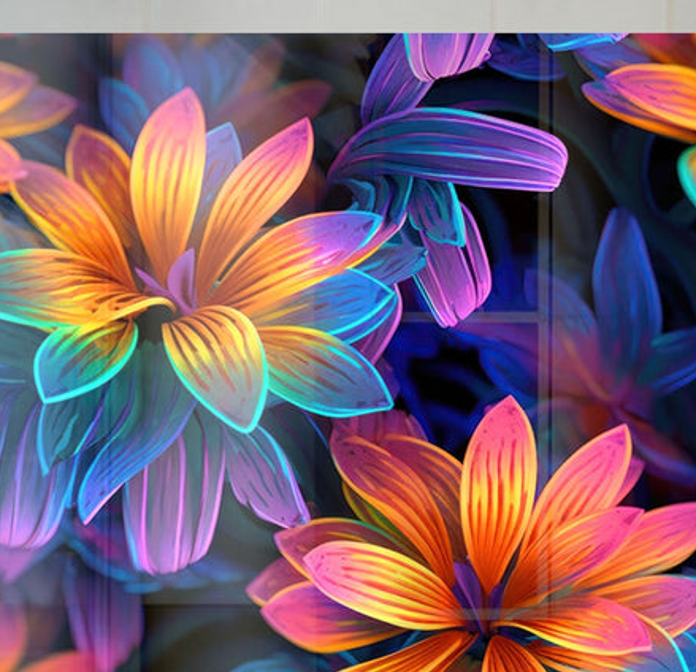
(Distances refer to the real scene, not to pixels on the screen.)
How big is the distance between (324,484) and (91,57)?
553mm

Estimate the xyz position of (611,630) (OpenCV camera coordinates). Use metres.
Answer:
(0.31, 0.34, 2.12)

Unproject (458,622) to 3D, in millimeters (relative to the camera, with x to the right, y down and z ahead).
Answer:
(129, 330, 2117)

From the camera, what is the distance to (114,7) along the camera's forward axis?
215 cm

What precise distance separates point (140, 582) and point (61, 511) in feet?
0.40

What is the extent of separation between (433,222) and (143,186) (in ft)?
1.10

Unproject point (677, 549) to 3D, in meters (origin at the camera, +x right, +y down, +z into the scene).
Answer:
(0.38, 0.25, 2.14)

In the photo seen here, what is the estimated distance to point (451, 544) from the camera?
2.12 m

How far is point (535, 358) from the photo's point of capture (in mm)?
2135

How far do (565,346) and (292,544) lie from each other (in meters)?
0.39

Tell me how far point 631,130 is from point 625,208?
3.5 inches

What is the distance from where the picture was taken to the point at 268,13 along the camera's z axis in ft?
7.04

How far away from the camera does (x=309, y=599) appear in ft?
6.95

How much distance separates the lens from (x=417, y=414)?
212cm

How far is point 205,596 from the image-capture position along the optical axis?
212 centimetres

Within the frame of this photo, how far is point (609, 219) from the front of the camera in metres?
2.14

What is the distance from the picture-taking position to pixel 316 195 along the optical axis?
7.00 ft

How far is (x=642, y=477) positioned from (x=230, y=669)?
0.53m
